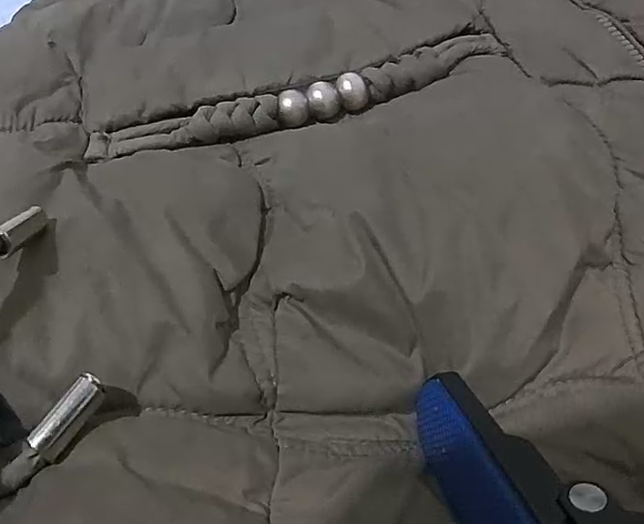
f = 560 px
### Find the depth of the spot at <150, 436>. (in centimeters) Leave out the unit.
10.2

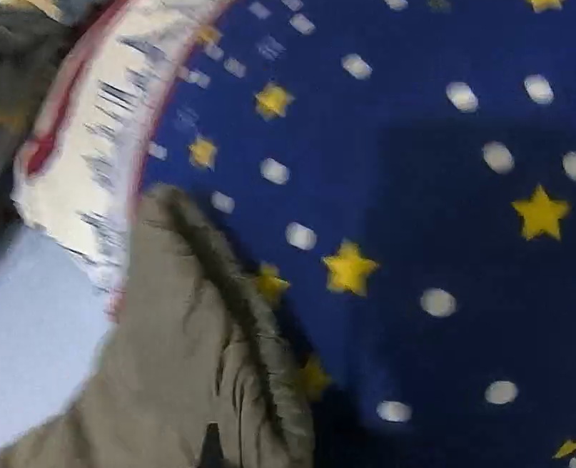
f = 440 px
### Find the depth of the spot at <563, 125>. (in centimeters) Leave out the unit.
10.7

